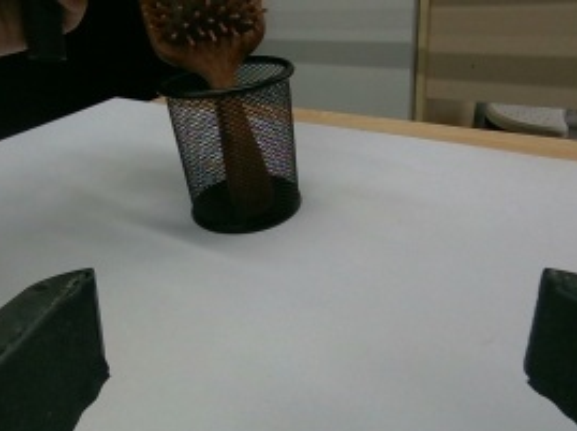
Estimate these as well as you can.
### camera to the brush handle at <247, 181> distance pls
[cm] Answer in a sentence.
From where the picture was taken, the brush handle at <247, 181> is about 30 centimetres away.

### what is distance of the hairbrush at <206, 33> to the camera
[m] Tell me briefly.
The depth of the hairbrush at <206, 33> is 0.31 metres.

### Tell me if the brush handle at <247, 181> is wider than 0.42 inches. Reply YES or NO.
YES

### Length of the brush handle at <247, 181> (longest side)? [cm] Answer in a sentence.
The span of the brush handle at <247, 181> along its longest direction is 8 centimetres.

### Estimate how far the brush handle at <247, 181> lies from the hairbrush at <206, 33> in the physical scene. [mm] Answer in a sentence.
The segment joining the hairbrush at <206, 33> and the brush handle at <247, 181> has a length of 103 millimetres.

